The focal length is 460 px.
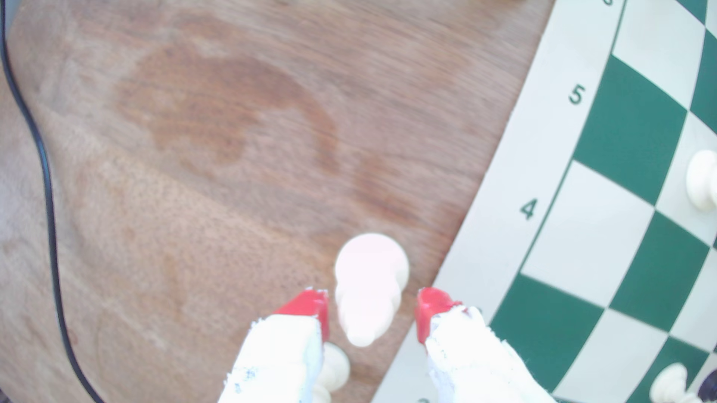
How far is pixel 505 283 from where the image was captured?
0.134 m

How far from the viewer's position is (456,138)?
0.126 metres

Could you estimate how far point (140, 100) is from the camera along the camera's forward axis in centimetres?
12.8

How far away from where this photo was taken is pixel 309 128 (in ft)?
0.419

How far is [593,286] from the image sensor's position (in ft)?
0.436

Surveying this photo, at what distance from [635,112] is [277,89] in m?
0.110

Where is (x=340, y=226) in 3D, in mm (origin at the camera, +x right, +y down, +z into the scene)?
(-11, 5, 133)

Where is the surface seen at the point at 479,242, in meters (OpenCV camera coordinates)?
(0.030, 0.009, 0.131)

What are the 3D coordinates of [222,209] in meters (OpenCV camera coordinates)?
(-0.047, -0.001, 0.134)

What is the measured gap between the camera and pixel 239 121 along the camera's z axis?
12.8 cm

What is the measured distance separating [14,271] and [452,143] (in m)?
0.201

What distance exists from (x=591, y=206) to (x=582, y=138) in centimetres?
2.1

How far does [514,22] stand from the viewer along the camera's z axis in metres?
0.118

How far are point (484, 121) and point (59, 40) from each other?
160 millimetres

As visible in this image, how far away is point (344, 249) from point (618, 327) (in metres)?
0.098

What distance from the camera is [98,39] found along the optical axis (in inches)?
4.85

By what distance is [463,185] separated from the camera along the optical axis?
0.423 ft

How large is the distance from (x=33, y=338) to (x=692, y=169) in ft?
0.955
